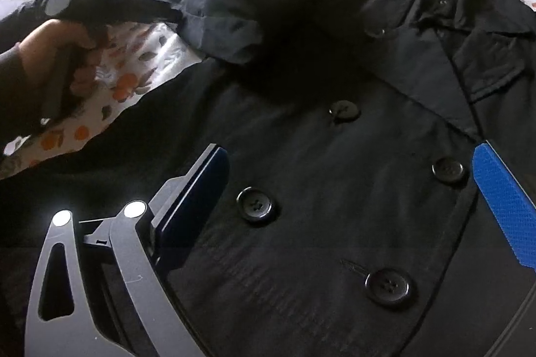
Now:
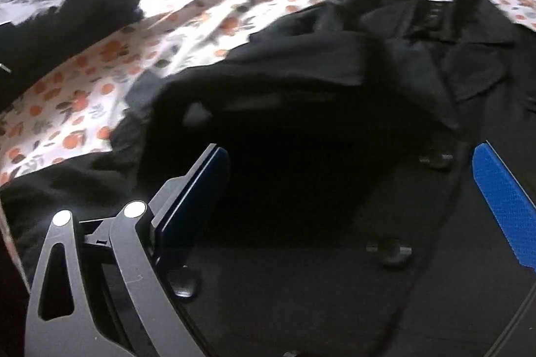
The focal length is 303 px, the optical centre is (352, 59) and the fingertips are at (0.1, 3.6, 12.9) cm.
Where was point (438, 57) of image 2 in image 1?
[451, 48]
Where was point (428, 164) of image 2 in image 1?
[441, 176]
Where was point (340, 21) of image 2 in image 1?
[342, 7]
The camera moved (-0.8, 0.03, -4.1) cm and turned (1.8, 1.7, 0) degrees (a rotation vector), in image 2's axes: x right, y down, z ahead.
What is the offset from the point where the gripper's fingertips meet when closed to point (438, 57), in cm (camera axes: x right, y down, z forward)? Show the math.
Match in image 1: (451, 48)
Lens distortion: small
Without the rotation = (451, 48) rotated by (-1.8, -1.7, 0) degrees = (441, 58)
Parallax in x = 441 − 438 = 3 px, too small to triangulate
Estimated depth ≈ 36.6 cm
Right of the camera ≈ 10.8 cm
Down from the camera ≈ -0.2 cm
From the fingertips = (right, down, depth) − fingertips = (10.8, -0.2, 36.6) − (0.1, 3.6, 12.9) = (10.7, -3.8, 23.7) cm
Between the fingers? no
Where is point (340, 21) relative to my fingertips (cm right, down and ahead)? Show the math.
Match in image 1: (342, 7)
Lens distortion: small
Without the rotation = (342, 7) rotated by (-1.8, -1.7, 0) degrees = (333, 17)
Parallax in x = 333 − 340 = -7 px, too small to triangulate
Estimated depth ≈ 34.6 cm
Right of the camera = (x − centre x) × depth / focal length = (340 − 352) × 34.6 / 303 = -1.4 cm
Down from the camera = (y − centre y) × depth / focal length = (21 − 59) × 34.6 / 303 = -4.3 cm
From the fingertips = (right, down, depth) − fingertips = (-1.4, -4.3, 34.6) − (0.1, 3.6, 12.9) = (-1.5, -7.9, 21.7) cm
Between the fingers? no
